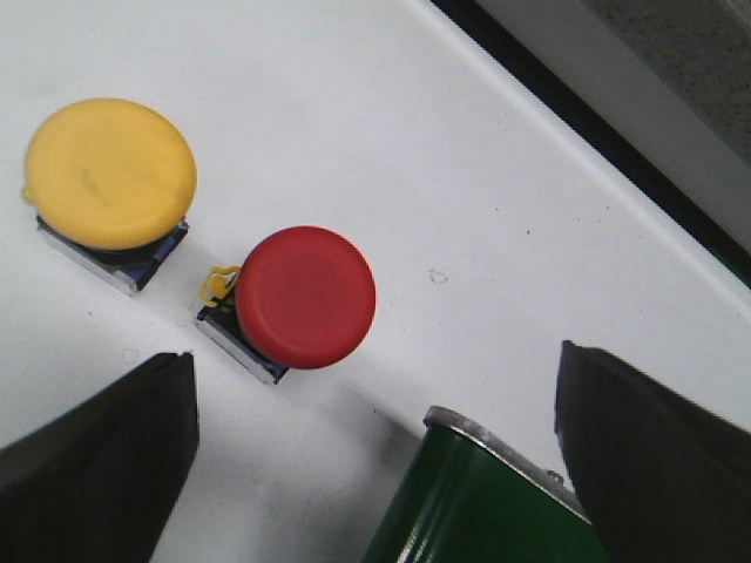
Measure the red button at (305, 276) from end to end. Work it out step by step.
True size ≈ 3.8 cm
Opposite edges: (305, 226), (305, 367)
Size in pixels = 367 − 226 = 141 px
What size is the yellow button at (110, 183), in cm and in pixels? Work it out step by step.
True size ≈ 3.8 cm
Opposite edges: (110, 99), (110, 249)
Size in pixels = 249 − 99 = 150 px
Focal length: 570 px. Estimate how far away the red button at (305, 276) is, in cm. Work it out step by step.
Depth = focal length × true size / size in pixels = 570 × 3.8 / 141 = 15.4 cm
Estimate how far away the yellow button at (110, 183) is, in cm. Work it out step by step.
Depth = focal length × true size / size in pixels = 570 × 3.8 / 150 = 14.4 cm
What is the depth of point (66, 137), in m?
0.138
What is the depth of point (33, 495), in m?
0.063
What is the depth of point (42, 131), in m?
0.138
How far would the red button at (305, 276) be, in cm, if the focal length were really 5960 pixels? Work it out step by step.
Depth = focal length × true size / size in pixels = 5960 × 3.8 / 141 = 160.6 cm
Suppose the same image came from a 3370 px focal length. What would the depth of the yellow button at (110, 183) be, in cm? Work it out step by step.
Depth = focal length × true size / size in pixels = 3370 × 3.8 / 150 = 85.4 cm
